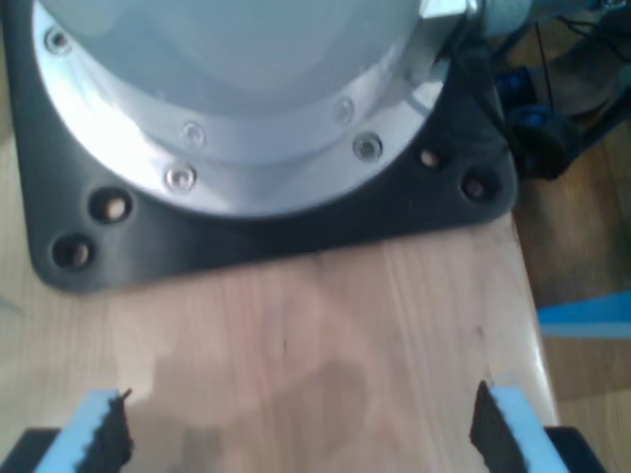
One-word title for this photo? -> Mounting
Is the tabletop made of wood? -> Yes, the tabletop looks like light wood.
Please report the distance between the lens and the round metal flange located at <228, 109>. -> Around 137mm.
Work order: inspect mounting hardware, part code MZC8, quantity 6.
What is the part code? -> MZC8
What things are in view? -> Round metal base, black plate, screws, wooden table, cables, gripper fingers, blue strip
